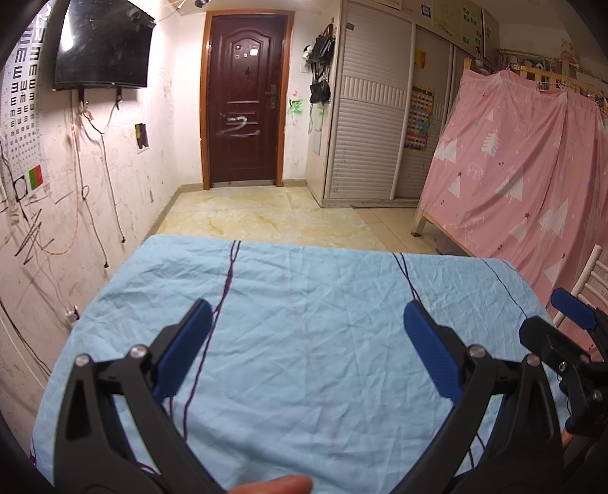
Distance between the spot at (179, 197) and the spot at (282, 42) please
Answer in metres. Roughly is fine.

About 1.98 m

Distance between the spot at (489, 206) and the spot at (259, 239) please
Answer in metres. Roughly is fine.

About 1.61 m

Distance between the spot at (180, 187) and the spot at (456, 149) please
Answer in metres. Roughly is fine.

About 2.69 m

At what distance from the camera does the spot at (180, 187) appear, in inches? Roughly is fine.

About 91 in

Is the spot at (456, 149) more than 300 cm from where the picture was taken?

No

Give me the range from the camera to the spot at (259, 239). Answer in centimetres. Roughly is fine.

About 168 cm

